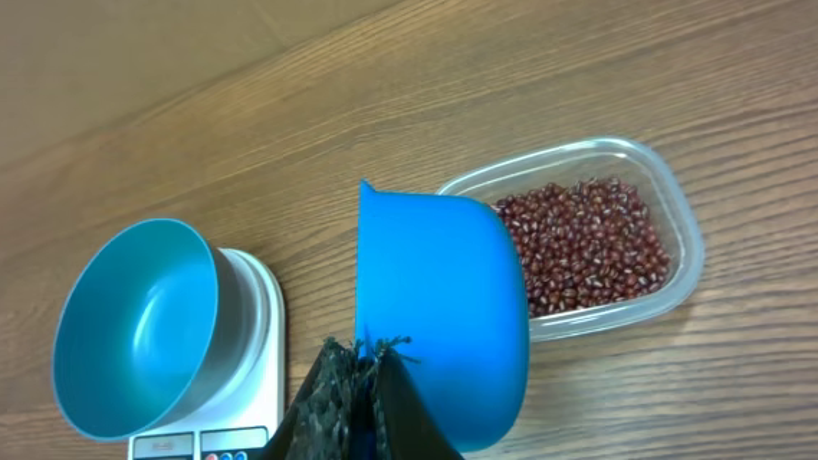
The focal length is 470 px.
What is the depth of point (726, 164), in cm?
33.0
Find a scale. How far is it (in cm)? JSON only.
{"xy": [226, 430], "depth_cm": 37.9}
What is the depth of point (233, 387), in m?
0.377
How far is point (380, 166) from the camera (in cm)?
44.9
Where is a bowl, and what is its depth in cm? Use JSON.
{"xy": [150, 345], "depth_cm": 42.4}
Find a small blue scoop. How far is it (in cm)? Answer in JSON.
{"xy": [440, 292], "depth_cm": 10.4}
